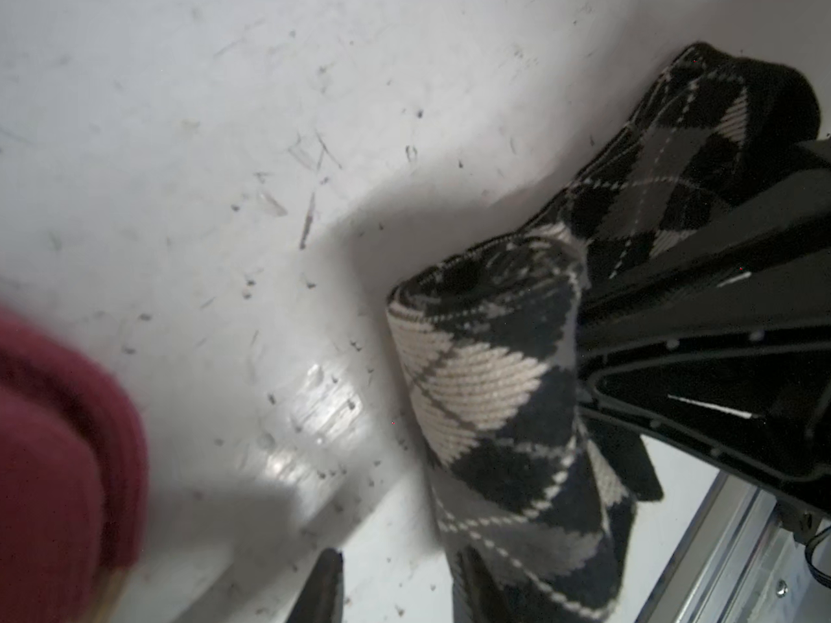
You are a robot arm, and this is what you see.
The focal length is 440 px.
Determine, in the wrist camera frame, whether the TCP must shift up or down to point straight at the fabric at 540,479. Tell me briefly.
Camera frame says up.
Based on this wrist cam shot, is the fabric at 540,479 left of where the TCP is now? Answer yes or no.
no
